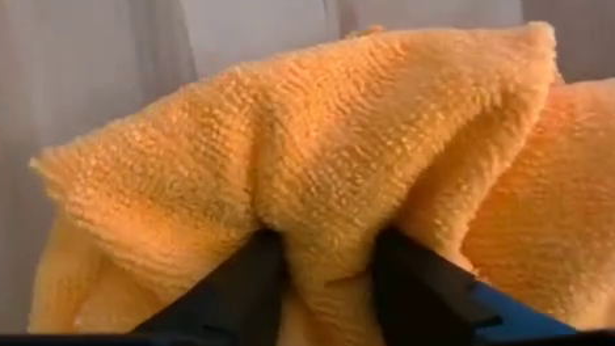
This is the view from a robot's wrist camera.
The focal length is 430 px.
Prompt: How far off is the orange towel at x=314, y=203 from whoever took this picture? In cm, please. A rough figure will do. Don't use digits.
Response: eight centimetres

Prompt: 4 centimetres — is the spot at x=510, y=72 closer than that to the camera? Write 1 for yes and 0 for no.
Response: 0

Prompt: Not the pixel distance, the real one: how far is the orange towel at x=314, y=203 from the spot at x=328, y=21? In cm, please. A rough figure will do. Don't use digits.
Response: four centimetres

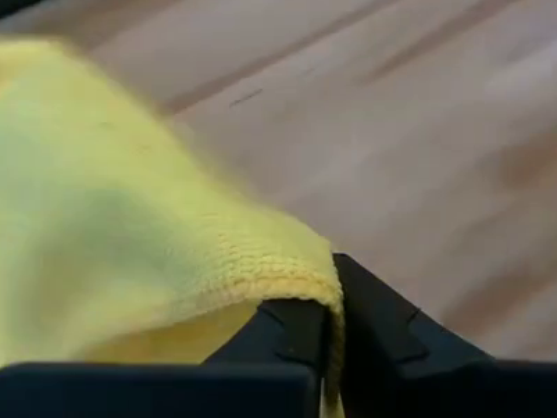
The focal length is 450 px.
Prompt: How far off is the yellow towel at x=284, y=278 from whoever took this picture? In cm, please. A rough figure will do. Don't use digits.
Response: nine centimetres

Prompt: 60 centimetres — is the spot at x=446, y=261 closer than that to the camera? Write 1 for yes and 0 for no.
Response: 1

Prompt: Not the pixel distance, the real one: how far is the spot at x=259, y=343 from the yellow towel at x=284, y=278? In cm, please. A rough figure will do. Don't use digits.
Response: two centimetres

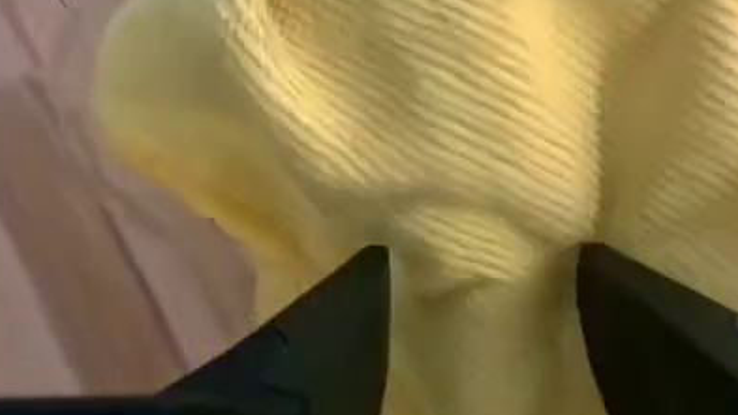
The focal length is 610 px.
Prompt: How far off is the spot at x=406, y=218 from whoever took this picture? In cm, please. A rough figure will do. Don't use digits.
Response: ten centimetres

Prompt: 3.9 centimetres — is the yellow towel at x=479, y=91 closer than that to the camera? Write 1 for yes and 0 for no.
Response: 0

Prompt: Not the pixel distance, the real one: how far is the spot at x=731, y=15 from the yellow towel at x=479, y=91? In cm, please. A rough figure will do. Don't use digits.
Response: four centimetres

